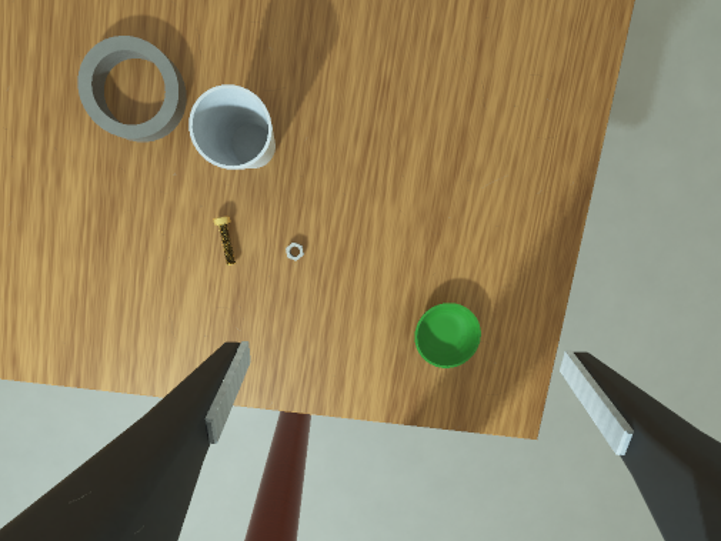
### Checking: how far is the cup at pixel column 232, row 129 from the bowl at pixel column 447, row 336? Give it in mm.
355

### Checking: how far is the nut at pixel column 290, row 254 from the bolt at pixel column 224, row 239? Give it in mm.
77

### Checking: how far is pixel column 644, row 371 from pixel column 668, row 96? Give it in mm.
925

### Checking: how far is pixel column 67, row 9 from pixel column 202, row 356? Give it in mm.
412

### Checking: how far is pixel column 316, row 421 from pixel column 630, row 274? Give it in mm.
1178

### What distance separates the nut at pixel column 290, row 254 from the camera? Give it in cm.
49.2

